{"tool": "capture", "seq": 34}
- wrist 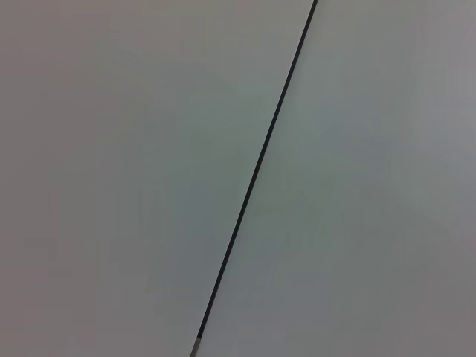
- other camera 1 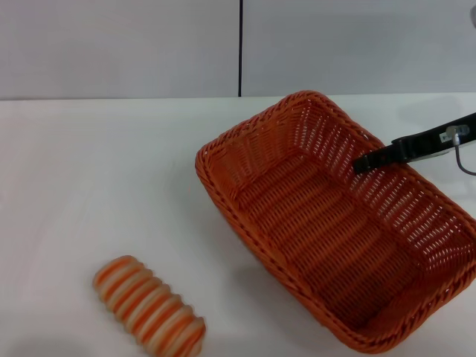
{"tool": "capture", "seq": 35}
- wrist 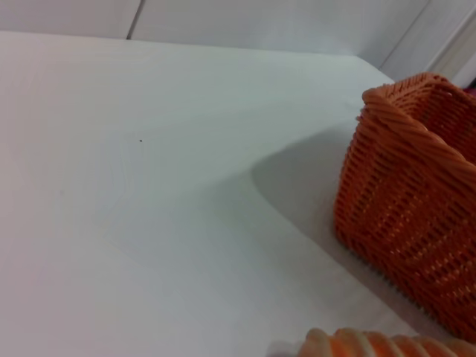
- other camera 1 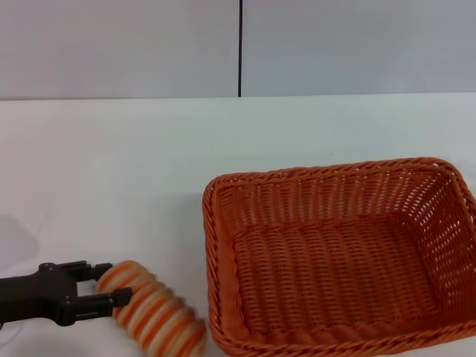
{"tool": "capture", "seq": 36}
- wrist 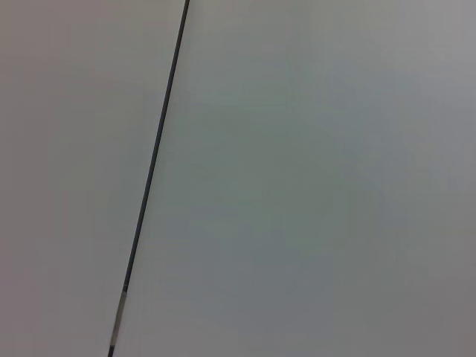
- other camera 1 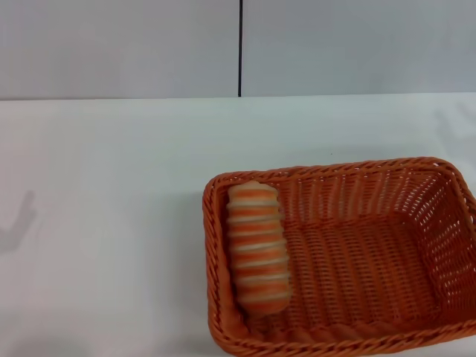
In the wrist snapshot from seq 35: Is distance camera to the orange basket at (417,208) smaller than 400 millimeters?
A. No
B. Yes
B. Yes
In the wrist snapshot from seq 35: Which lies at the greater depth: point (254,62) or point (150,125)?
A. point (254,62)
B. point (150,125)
A. point (254,62)
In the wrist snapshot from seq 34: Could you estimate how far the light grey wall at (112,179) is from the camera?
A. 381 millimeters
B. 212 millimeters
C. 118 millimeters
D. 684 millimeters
A. 381 millimeters
